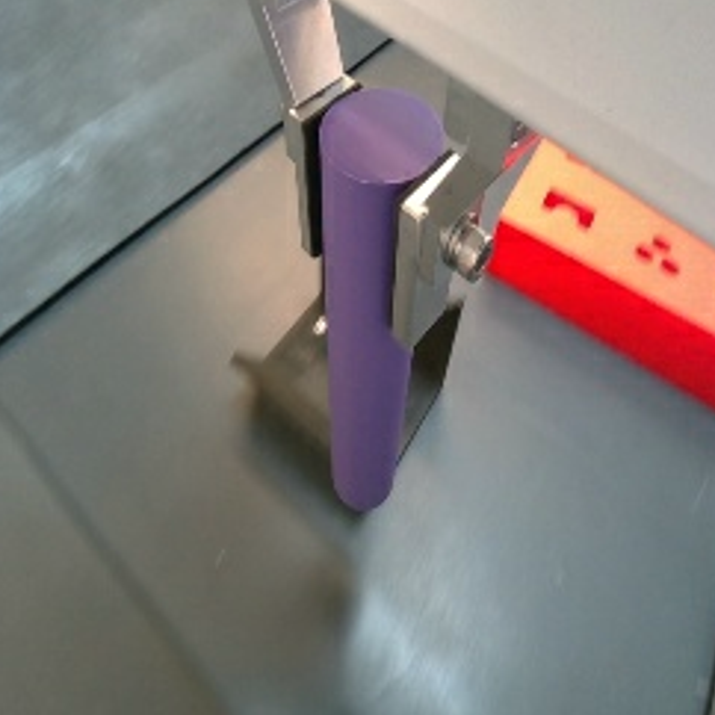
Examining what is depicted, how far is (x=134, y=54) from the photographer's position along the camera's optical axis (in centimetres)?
43.3

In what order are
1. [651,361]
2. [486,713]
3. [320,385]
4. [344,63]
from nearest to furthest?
[486,713] → [320,385] → [651,361] → [344,63]

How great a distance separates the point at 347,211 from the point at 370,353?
0.046 m

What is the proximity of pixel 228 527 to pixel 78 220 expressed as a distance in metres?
0.254

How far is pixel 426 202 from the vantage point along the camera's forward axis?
0.115m

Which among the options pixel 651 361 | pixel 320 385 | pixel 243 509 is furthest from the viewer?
pixel 651 361

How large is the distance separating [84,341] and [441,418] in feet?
0.950

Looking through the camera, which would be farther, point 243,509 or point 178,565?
point 243,509

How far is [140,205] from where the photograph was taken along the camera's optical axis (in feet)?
1.397

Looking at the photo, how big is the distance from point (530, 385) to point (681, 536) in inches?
4.90

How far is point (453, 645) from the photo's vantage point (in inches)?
10.82

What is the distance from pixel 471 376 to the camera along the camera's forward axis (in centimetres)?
37.2

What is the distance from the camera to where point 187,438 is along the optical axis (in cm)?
33.1

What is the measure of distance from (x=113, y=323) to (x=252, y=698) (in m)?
0.251

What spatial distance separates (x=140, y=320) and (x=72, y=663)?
0.215 m

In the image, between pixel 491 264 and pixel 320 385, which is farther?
pixel 491 264

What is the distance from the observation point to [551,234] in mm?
383

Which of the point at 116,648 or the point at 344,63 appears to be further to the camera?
the point at 344,63

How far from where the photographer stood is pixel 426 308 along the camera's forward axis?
0.461ft

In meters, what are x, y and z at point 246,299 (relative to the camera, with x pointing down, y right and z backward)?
(-0.037, -0.096, -0.398)

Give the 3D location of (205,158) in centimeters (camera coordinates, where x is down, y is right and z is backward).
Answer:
(-15.3, -15.6, -46.7)

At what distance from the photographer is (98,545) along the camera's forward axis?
0.291 metres

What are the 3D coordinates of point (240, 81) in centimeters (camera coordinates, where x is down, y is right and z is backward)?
(-22.5, -12.7, -49.7)
